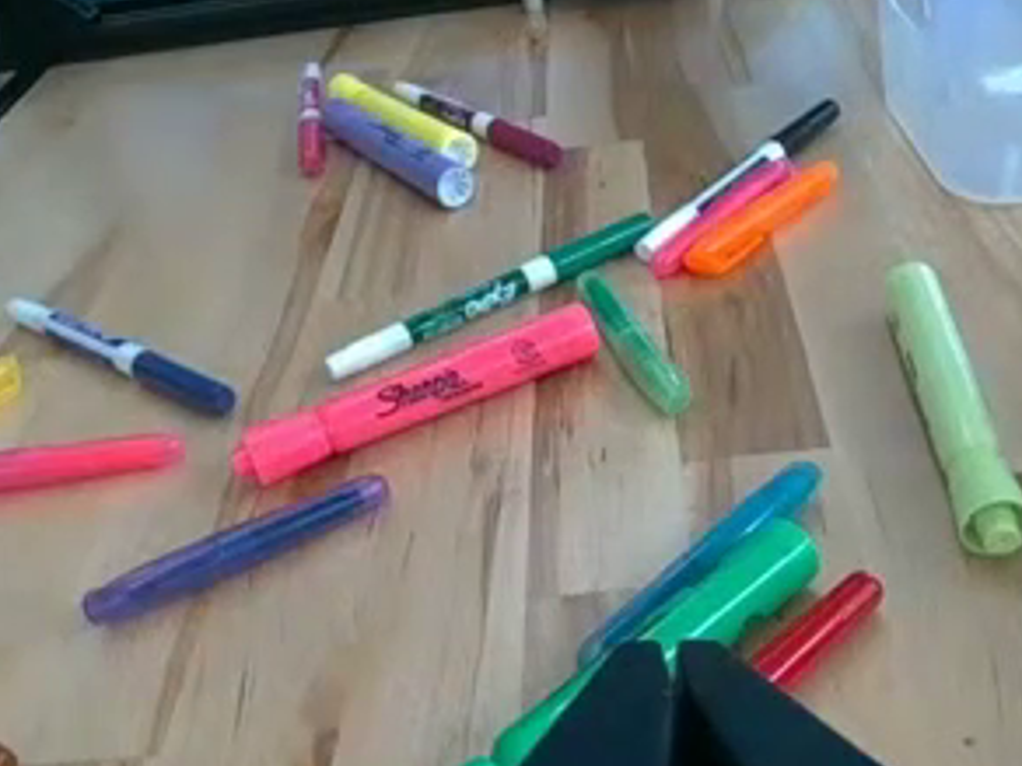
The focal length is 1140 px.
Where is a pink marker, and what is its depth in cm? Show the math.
Location: (383, 407)
Edges: (234, 466), (592, 324)
Apparent size = sqrt((592 - 234)^2 + (466 - 324)^2) = 385 px
Physical size ≈ 12.1 cm
Depth = focal length * physical size / apparent size = 1140 * 12.1 / 385 = 35.8 cm
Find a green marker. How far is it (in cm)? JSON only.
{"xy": [607, 243], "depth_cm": 42.2}
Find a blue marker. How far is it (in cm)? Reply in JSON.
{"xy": [134, 362], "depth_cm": 39.8}
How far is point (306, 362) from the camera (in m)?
0.40
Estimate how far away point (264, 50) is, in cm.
67.3
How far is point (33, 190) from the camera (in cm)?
55.7
